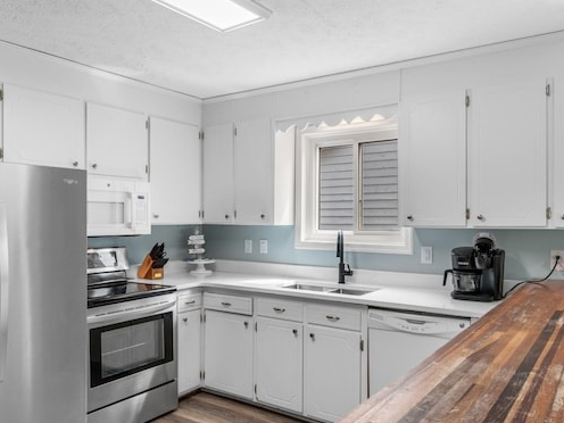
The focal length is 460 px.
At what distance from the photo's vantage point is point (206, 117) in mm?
4102

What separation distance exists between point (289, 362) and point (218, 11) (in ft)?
7.26

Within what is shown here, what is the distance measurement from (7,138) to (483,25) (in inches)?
109

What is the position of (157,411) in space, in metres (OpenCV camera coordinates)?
(-0.85, 1.37, 3.15)

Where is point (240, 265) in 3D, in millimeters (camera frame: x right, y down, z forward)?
(-374, 486, 4156)

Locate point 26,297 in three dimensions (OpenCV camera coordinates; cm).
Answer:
(-124, 42, 224)

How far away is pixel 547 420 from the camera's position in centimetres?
83

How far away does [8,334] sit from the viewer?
2.16m

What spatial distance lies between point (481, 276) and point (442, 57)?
1369 millimetres

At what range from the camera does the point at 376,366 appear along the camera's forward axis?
2783mm

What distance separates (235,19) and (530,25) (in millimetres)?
1562

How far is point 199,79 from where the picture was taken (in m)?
3.48

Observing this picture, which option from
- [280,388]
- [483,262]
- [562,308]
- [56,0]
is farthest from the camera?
[280,388]

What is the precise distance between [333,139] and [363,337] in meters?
1.67

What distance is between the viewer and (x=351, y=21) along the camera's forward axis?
2426mm

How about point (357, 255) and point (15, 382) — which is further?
point (357, 255)

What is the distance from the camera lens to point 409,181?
3011 mm

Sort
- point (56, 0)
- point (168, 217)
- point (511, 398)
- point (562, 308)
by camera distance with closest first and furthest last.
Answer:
1. point (511, 398)
2. point (562, 308)
3. point (56, 0)
4. point (168, 217)

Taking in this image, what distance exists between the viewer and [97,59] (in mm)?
3043

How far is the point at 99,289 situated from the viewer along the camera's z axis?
10.4ft

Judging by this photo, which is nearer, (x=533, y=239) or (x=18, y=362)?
(x=18, y=362)

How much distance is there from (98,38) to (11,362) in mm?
1793
